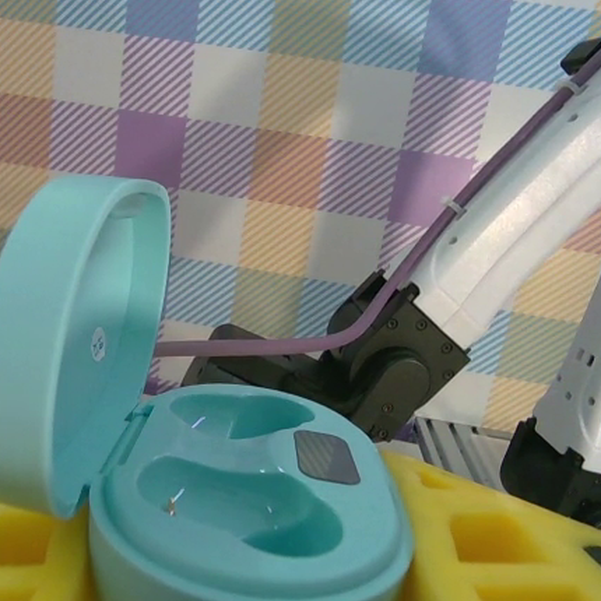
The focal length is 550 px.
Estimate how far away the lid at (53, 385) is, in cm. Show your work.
Physical size ≈ 4.3 cm
Edge pixels: (22, 507), (107, 178)
Size in pixels = √((107 - 22)² + (507 - 178)²) = 340 px
Depth = focal length × physical size / size in pixels = 550 × 4.3 / 340 = 7.0 cm
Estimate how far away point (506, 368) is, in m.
0.702
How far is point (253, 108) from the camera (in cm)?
66.8
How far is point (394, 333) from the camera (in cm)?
31.4
